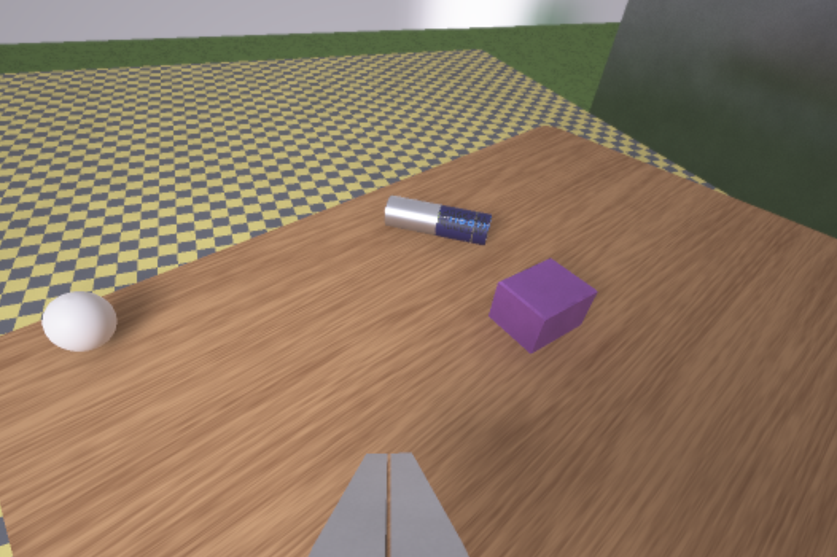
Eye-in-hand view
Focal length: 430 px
If I want the fingers aimed exactly at the ball, how do I shift them without going forward in inches?
left 5.6, up 0.8
lateral delta fingertips to pixel column 790, row 529
I need it in inches.
right 6.2
am i left of the battery
Yes.
Please estimate how far the block lies ahead of the gripper tips along its pointing axis. I need it in inches.
3.9
